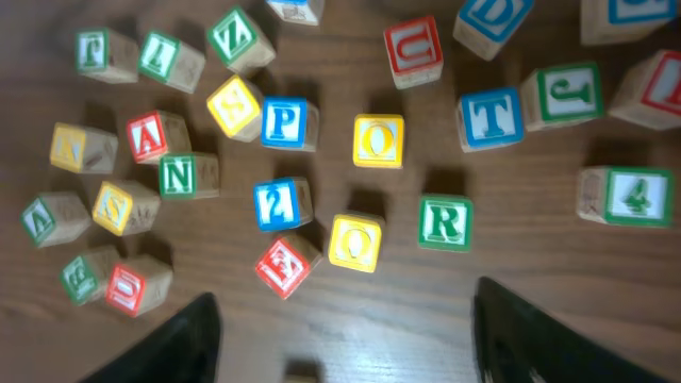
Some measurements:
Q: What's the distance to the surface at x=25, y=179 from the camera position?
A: 316 mm
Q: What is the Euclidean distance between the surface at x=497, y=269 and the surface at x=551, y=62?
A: 136 mm
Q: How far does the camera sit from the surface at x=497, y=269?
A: 225 mm
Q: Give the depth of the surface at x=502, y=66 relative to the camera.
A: 221 mm
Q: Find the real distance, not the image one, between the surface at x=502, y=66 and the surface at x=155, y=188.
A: 275 mm
